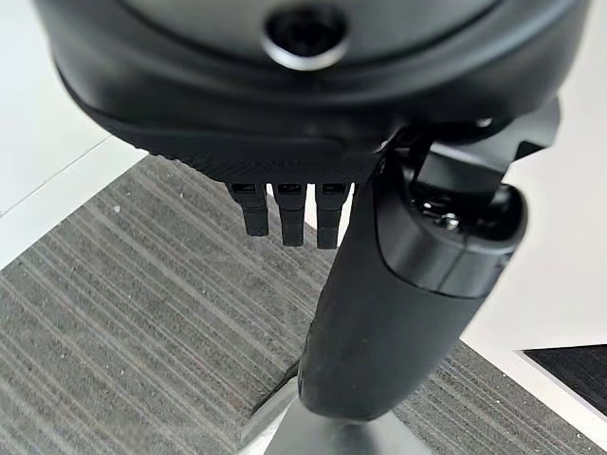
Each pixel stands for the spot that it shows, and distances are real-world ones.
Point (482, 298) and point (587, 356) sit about 19 in from each other.
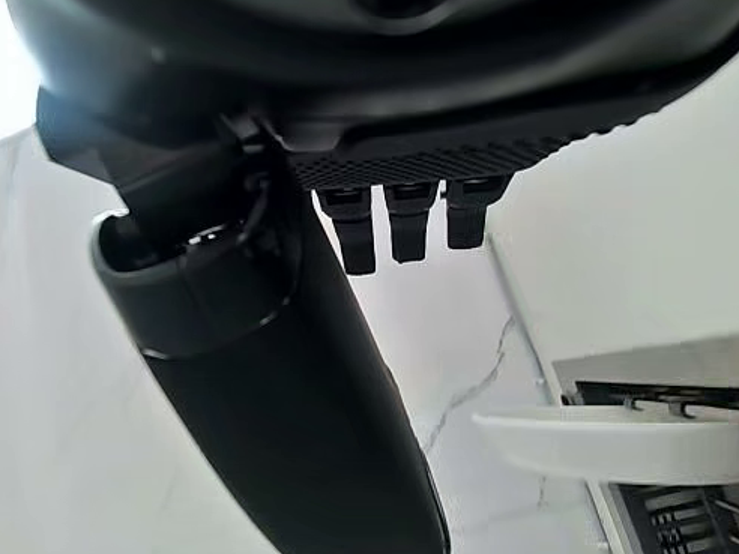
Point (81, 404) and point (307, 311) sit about 30 in from each other.
